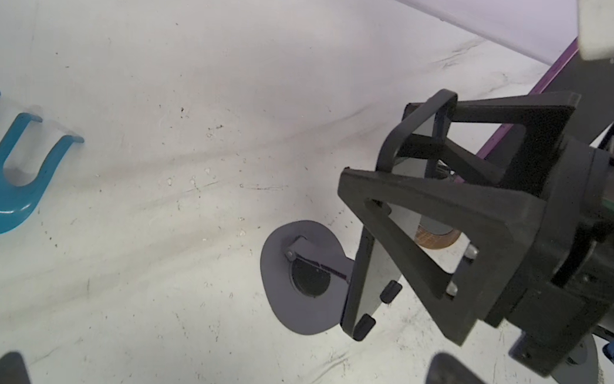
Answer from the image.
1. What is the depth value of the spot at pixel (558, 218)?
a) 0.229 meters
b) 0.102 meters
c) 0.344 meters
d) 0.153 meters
d)
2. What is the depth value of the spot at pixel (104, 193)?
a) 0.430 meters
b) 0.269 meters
b)
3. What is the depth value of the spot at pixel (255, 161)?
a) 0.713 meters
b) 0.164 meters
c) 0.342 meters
c)
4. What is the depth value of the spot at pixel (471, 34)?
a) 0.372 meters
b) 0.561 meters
b)
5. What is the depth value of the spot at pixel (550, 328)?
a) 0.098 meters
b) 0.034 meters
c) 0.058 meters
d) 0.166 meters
d)
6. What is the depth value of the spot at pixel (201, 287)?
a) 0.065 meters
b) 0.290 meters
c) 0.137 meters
b)
